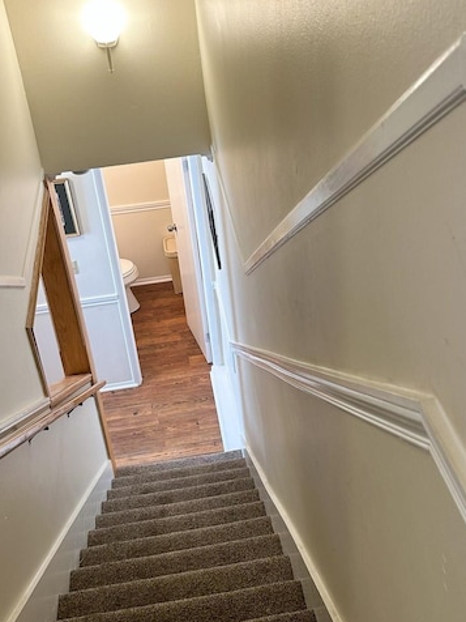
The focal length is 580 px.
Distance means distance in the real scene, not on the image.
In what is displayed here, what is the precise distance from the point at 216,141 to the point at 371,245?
2.71m

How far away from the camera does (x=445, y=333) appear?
2.42 feet

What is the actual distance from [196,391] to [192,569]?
12.7 ft

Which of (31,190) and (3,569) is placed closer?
(3,569)

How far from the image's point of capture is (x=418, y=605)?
1.00 m

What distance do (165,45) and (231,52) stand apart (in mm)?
1518

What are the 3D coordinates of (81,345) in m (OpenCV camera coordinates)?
(-0.99, 0.22, 3.81)

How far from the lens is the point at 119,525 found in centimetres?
306

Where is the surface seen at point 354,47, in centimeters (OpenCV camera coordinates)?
(20, -42, 90)

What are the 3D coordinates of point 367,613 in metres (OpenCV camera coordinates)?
(0.31, 0.68, 1.34)

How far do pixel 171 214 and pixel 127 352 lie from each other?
2.82 metres

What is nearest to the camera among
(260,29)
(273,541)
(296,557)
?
(260,29)

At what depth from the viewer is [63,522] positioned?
2684 millimetres

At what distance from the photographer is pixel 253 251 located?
247 centimetres

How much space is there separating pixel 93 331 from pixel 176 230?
187 cm

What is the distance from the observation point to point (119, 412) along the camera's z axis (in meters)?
6.06

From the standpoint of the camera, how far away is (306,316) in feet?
5.19

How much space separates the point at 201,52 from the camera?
3.46m

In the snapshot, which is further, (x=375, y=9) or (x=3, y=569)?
(x=3, y=569)

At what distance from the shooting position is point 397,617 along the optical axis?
1120 mm

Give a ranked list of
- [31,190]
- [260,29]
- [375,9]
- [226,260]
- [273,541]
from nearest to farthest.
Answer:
[375,9]
[260,29]
[273,541]
[31,190]
[226,260]

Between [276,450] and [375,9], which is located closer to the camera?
[375,9]

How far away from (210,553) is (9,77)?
2651mm
